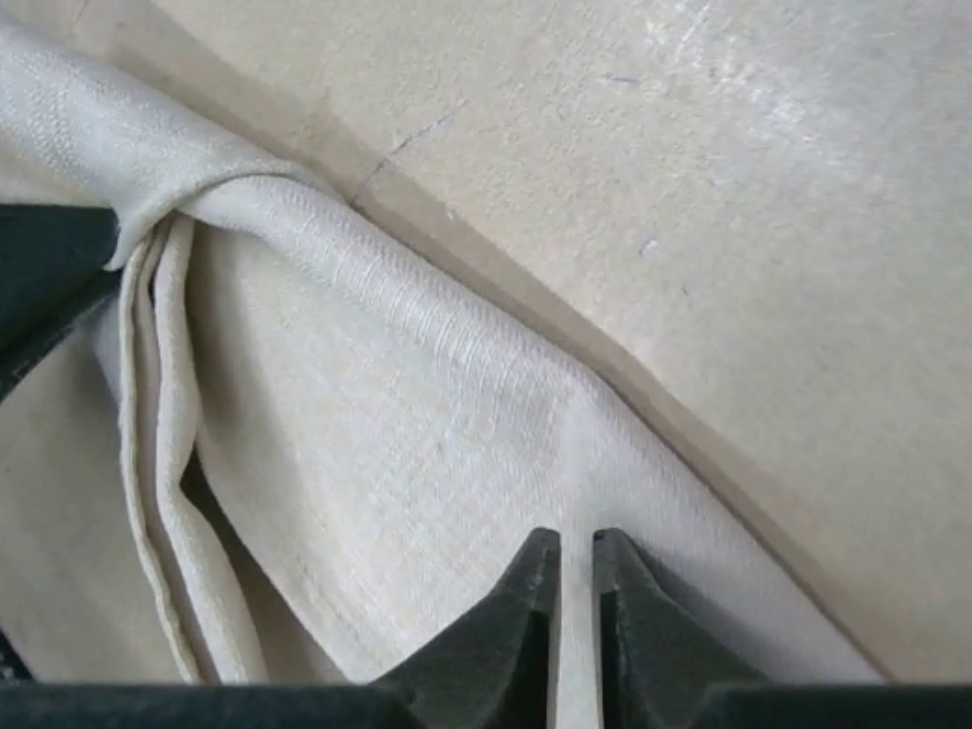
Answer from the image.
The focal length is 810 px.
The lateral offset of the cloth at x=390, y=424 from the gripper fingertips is 0.042 meters to the left.
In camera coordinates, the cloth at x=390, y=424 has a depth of 0.182 meters.
